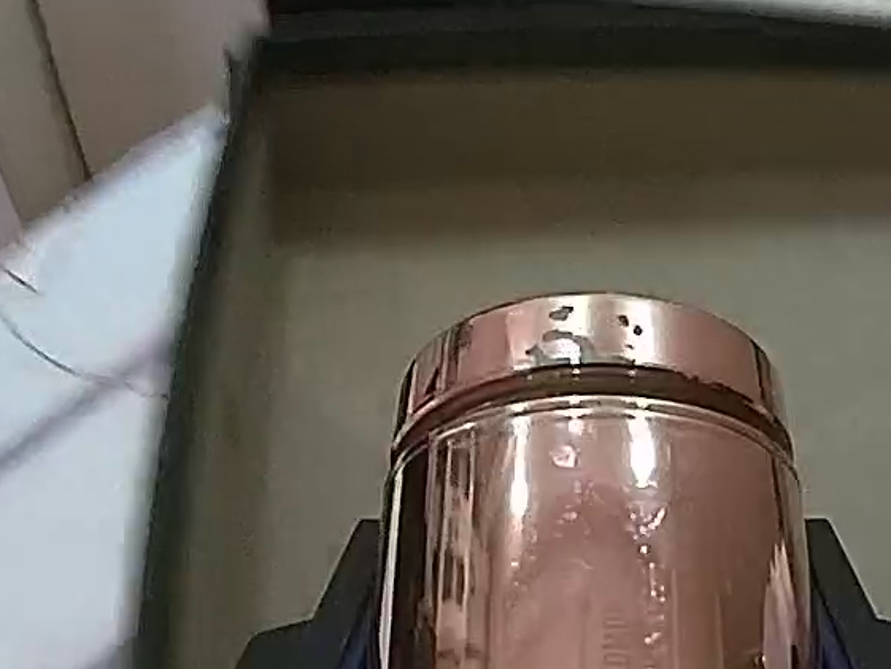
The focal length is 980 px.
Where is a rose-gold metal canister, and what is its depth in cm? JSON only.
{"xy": [593, 598], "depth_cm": 8.0}
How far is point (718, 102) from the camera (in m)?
0.27
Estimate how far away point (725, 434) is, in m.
0.09
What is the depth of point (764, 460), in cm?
9.6
